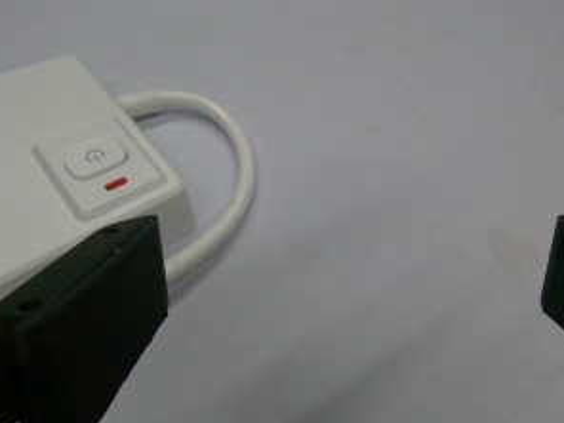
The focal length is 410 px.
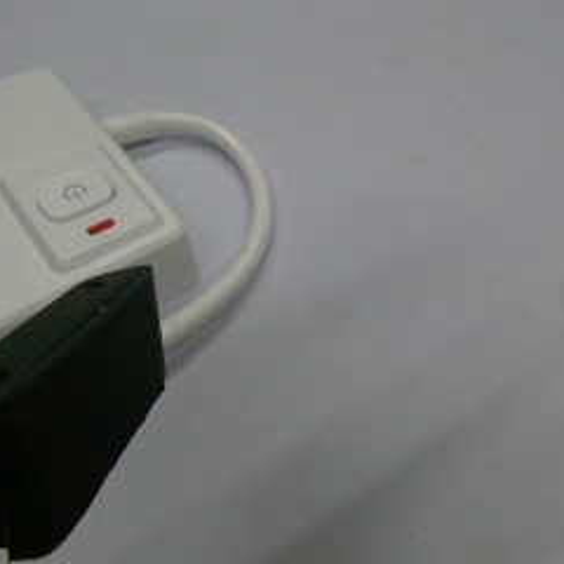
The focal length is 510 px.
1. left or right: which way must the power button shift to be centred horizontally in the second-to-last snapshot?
right
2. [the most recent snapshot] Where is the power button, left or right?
left
